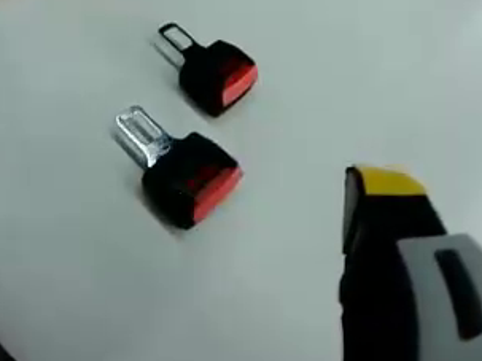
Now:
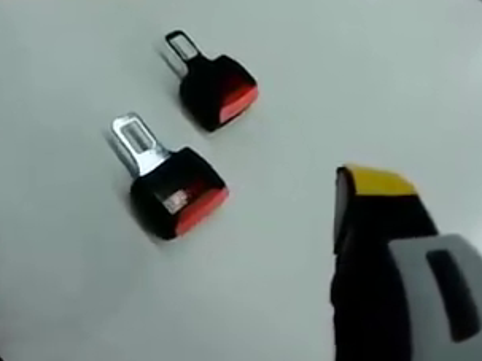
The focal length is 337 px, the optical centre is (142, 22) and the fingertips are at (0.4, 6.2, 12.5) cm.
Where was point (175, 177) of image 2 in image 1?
[185, 163]
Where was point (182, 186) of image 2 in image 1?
[193, 172]
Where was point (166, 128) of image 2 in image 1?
[170, 116]
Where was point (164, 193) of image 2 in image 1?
[176, 180]
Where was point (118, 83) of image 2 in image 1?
[116, 80]
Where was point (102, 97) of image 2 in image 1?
[101, 96]
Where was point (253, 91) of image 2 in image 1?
[253, 71]
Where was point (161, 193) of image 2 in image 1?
[173, 181]
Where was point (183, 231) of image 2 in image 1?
[200, 218]
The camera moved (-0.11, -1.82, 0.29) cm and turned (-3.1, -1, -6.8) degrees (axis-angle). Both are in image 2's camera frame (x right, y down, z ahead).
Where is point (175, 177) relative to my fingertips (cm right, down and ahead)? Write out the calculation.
Same point in image 1: (185, 163)
Lens distortion: too large to triangulate
Estimated depth: about 18.3 cm
Right of the camera: about 2.0 cm
Down from the camera: about 9.2 cm
From the fingertips = (right, down, depth) - fingertips = (2.0, 9.2, 18.3) - (0.4, 6.2, 12.5) = (1.6, 3.0, 5.8) cm
Between the fingers? no
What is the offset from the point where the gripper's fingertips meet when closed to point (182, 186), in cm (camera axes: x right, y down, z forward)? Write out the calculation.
Same point in image 1: (193, 172)
Lens distortion: too large to triangulate
Estimated depth: about 17.9 cm
Right of the camera: about 2.3 cm
Down from the camera: about 9.6 cm
From the fingertips = (right, down, depth) - fingertips = (2.3, 9.6, 17.9) - (0.4, 6.2, 12.5) = (1.9, 3.4, 5.4) cm
Between the fingers? no
